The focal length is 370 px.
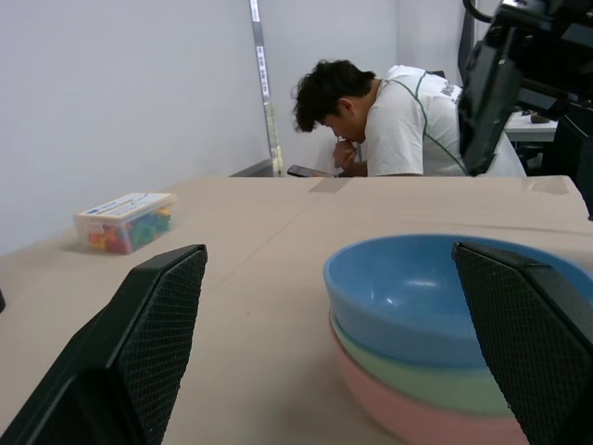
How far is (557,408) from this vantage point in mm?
62

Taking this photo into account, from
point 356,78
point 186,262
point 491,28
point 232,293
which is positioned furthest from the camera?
point 356,78

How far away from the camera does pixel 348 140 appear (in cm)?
107.1

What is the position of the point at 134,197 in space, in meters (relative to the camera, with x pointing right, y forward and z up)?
(-0.270, 0.607, 0.047)

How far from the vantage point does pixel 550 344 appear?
0.063 meters

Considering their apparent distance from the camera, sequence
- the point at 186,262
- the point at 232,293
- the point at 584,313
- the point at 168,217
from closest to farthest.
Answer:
the point at 584,313
the point at 186,262
the point at 232,293
the point at 168,217

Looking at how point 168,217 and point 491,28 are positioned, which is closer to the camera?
point 491,28

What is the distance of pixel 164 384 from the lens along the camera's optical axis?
0.071m

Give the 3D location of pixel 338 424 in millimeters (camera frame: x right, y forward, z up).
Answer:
(26, 221, -121)

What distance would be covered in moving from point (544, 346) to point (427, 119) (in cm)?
97.0

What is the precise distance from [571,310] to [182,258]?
7.9cm

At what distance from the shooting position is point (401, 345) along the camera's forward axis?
175 millimetres

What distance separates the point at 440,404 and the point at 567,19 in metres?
0.190

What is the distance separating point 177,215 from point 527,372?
652mm

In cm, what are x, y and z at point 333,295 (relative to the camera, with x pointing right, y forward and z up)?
(2.1, 21.1, -4.1)

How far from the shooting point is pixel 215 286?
0.407m

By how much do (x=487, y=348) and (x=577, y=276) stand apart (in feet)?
0.477

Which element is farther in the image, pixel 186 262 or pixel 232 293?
pixel 232 293

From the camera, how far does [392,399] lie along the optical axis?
19.2 cm

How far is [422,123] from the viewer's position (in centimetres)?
94.0

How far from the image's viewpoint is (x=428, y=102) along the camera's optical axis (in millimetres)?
936

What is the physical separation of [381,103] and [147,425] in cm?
99.3

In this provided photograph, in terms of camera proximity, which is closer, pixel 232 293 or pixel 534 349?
pixel 534 349
